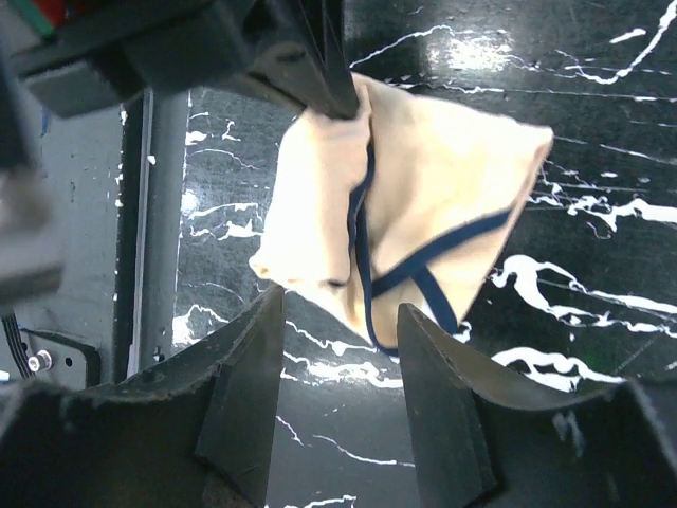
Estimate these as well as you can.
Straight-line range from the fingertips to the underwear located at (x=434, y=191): 3 in.
